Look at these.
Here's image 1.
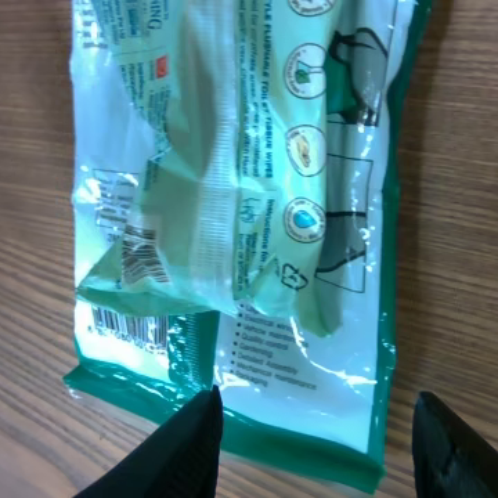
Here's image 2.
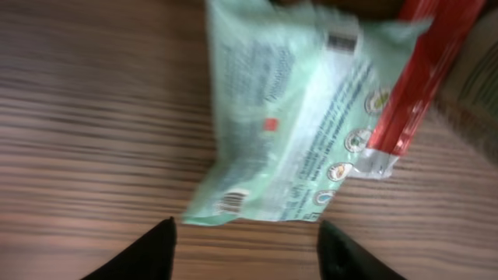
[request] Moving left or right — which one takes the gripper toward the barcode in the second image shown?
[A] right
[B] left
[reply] [A] right
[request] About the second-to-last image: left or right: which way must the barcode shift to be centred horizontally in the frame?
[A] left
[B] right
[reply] [B] right
